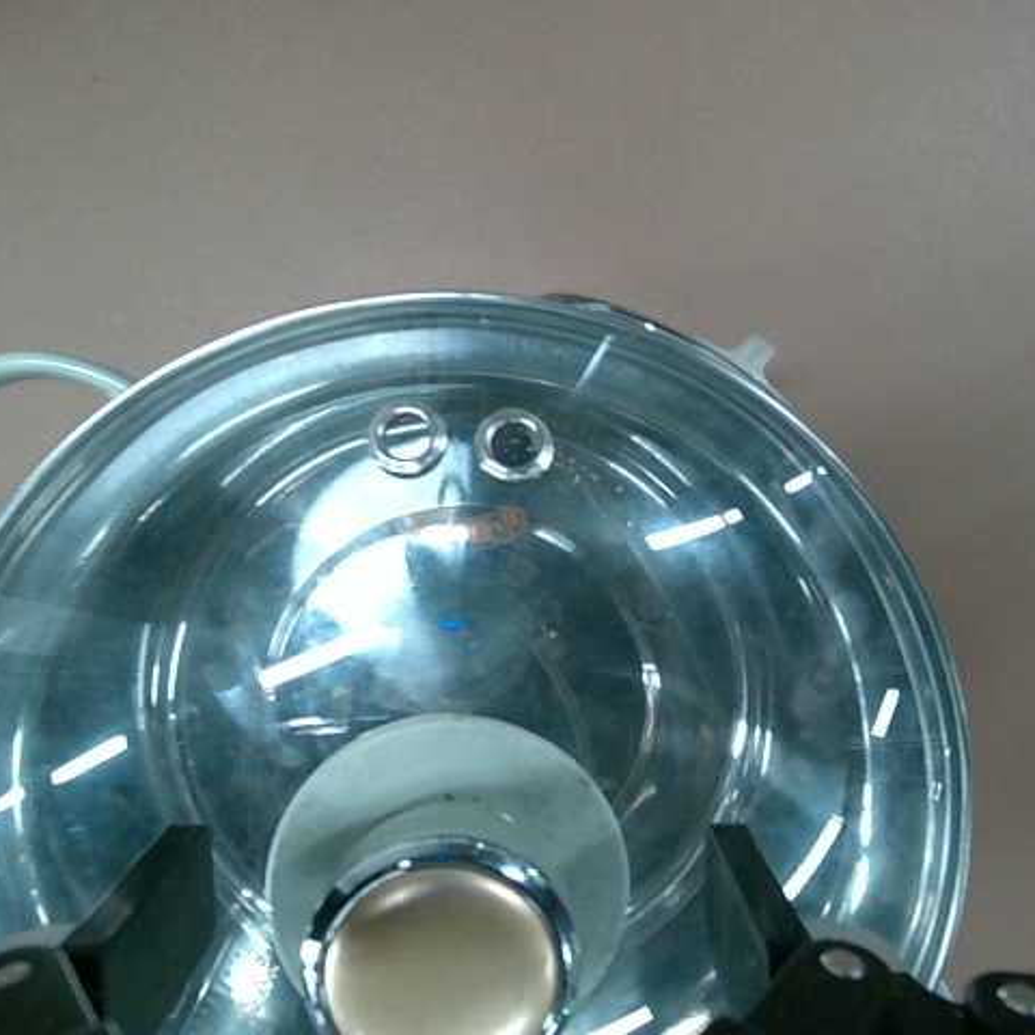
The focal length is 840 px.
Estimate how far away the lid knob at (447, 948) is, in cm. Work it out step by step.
Real size ≈ 3.5 cm
Opposite edges: (326, 948), (557, 948)
Size in the image = 557 − 326 = 231 px
Distance from the camera = focal length × real size / size in the image = 840 × 3.5 / 231 = 12.7 cm
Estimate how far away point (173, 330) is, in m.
0.31
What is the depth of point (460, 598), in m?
0.18
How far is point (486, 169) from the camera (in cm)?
30.9
